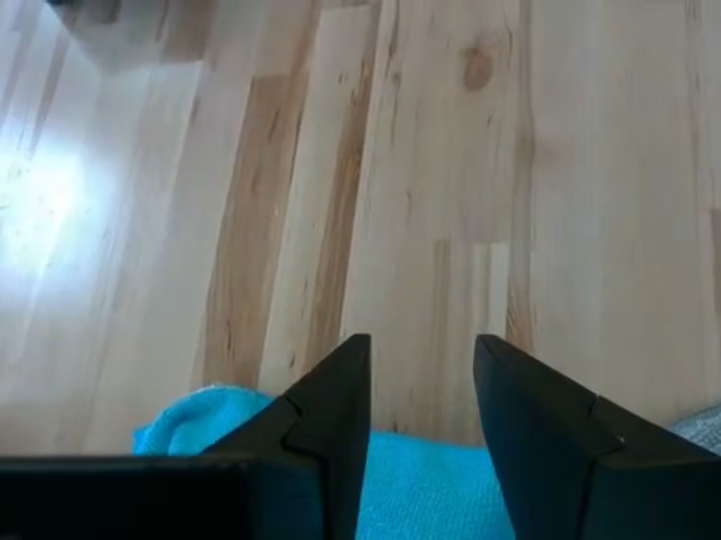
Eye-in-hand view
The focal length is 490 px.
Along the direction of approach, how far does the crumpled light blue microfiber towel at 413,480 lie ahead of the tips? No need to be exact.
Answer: 69 millimetres
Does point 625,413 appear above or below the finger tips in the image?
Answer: below
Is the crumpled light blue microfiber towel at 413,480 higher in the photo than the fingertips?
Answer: no
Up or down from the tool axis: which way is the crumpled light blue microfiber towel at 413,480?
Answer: down
